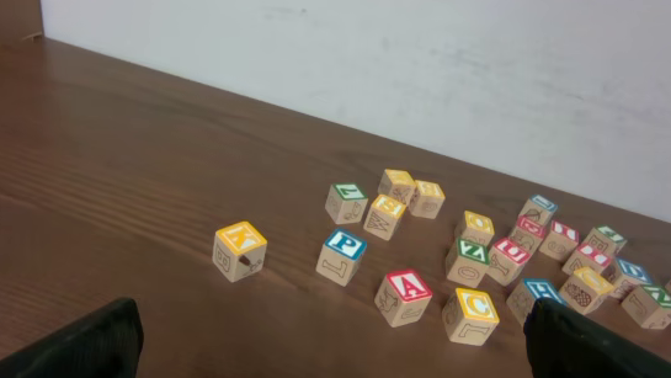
distance camera to the plain white wall at [427, 58] - 55.7 cm
the yellow-topped block at [473, 313] depth estimate - 30.8 cm
the yellow-topped block at [473, 313] to the plain white wall at [427, 58] straight line - 37.4 cm
straight-line distance the spot at [472, 285] to the spot at [313, 102] - 36.5 cm
Euclidean the spot at [627, 253]–the spot at [243, 54] - 58.9 cm
depth excess of the spot at [324, 168] over the spot at [472, 285] - 12.0 cm
depth reading for the spot at [378, 218] - 39.8 cm
